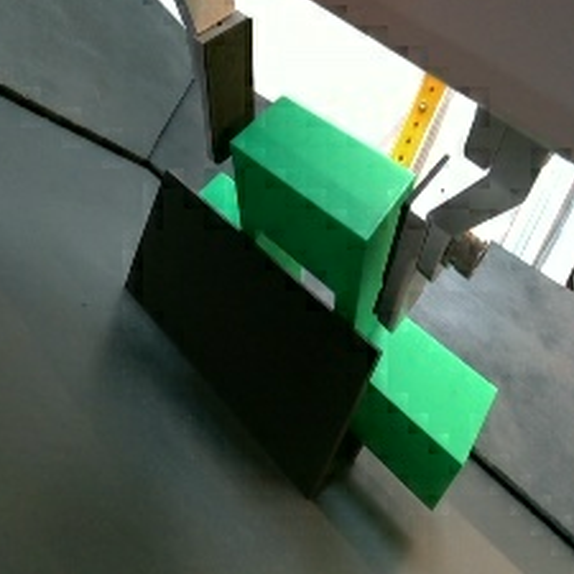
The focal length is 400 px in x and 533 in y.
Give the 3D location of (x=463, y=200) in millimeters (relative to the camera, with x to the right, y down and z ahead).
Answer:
(43, -16, 98)

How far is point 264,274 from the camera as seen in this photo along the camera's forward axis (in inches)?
6.37

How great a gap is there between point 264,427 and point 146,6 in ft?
1.773

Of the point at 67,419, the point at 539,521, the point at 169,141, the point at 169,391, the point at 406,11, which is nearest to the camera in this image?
the point at 406,11

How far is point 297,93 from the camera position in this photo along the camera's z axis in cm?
65.8

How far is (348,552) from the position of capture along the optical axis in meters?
0.135

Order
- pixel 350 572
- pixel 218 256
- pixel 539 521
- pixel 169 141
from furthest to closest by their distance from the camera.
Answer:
pixel 169 141
pixel 539 521
pixel 218 256
pixel 350 572

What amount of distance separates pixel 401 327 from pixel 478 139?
0.088 metres

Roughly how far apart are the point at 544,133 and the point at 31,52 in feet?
1.513

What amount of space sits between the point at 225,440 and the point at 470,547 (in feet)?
0.442

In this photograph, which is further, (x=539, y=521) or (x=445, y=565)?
(x=539, y=521)

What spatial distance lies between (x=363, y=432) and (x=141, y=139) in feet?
1.434

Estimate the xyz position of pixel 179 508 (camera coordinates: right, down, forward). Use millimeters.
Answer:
(-29, 45, 106)

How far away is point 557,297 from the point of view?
41.3 cm

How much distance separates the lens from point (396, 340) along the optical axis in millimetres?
170

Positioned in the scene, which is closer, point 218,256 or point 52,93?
point 218,256

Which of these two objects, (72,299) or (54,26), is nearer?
(72,299)

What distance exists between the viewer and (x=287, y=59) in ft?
2.220

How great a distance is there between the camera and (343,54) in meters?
0.643

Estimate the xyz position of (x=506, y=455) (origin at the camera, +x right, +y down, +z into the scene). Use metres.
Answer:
(0.179, 0.103, 0.327)

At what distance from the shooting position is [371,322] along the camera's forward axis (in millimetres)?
163

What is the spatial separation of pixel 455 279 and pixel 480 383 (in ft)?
0.928

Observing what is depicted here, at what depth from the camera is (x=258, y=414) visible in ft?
0.519
